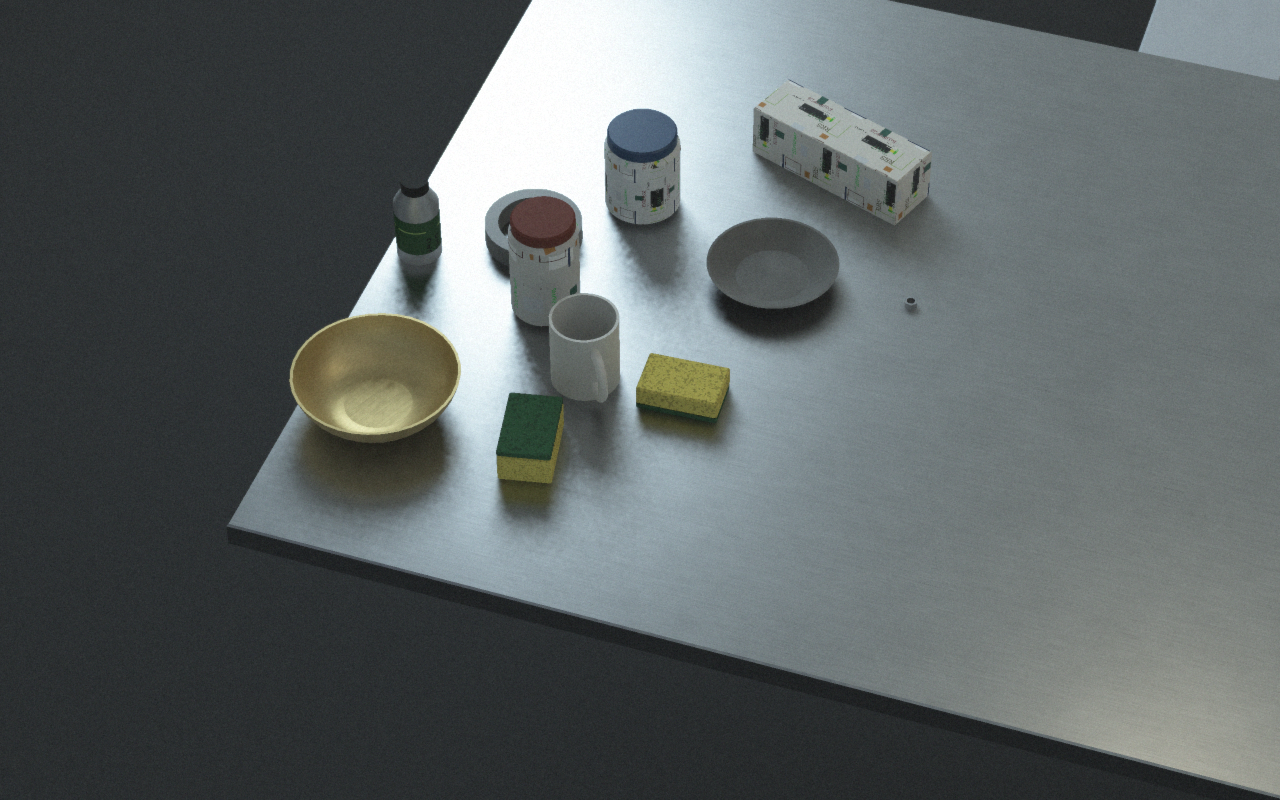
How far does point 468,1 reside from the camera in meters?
5.054

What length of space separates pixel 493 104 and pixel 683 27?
0.255 meters

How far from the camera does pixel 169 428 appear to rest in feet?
14.389

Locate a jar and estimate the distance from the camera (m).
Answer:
(642, 166), 3.302 m

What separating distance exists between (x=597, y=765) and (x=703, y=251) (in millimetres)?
896

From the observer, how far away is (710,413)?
10.329 feet

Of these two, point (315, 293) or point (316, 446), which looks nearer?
point (316, 446)

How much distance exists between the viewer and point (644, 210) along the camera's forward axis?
10.972ft

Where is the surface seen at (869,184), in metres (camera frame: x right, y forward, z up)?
(0.248, 3.350, 0.233)

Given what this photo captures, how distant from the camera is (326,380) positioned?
318.6 centimetres

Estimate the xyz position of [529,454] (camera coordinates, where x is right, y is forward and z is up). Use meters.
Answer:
(-0.109, 3.073, -0.054)

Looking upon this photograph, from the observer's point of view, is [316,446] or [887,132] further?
[887,132]

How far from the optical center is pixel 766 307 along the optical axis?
3.242 meters

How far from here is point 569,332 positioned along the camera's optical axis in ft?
10.501

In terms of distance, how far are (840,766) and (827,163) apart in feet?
3.065

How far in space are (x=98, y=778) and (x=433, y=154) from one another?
4.124ft

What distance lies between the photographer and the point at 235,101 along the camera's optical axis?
4.882m

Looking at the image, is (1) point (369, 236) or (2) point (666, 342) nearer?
(2) point (666, 342)

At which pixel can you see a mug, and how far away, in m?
[584,347], 3.126 m
